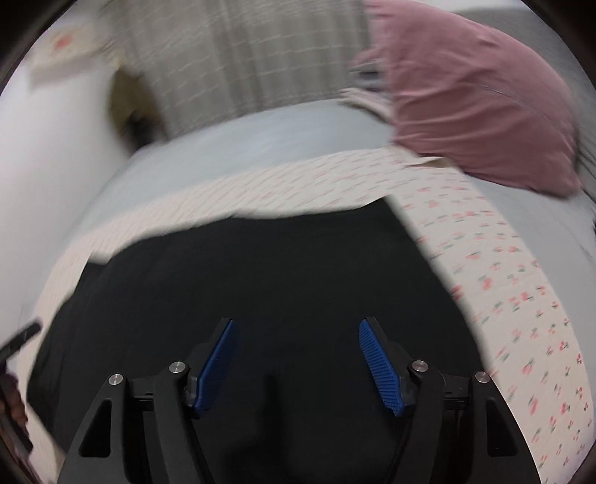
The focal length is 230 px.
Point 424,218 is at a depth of 277 millimetres.
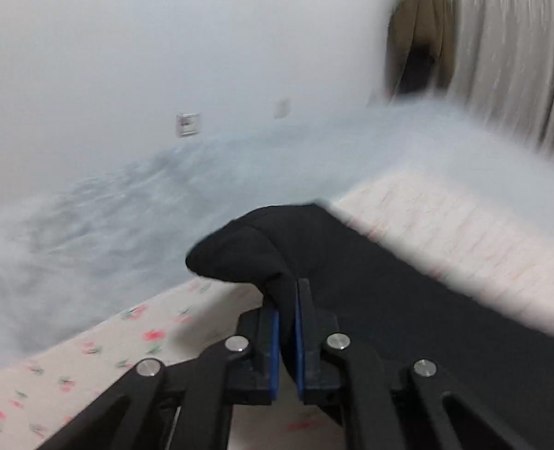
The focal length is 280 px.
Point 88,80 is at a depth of 715 millimetres.
